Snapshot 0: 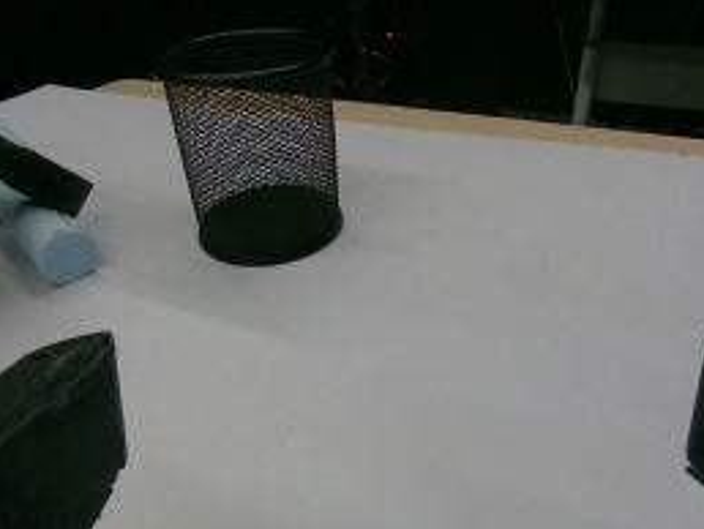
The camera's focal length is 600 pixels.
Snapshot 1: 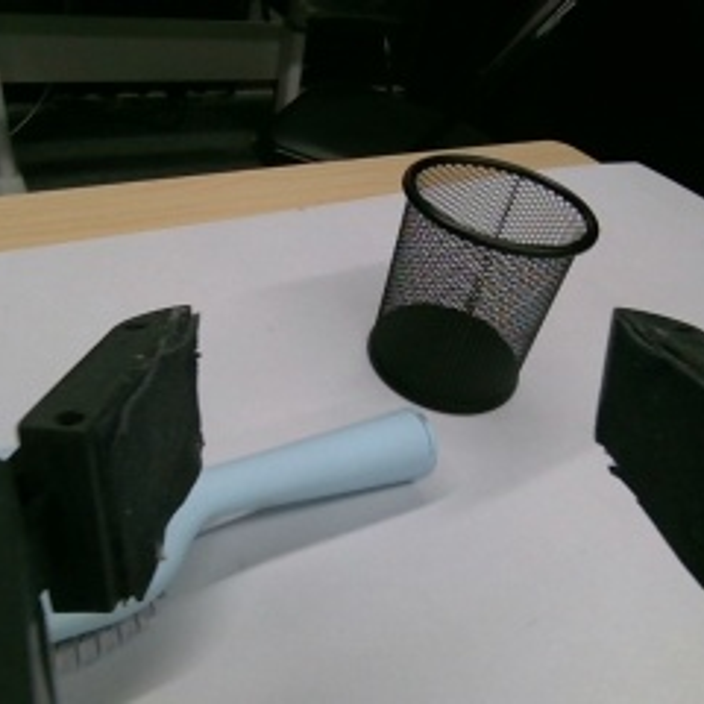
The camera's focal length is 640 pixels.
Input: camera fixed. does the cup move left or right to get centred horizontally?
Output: left
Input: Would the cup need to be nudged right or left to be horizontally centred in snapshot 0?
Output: right
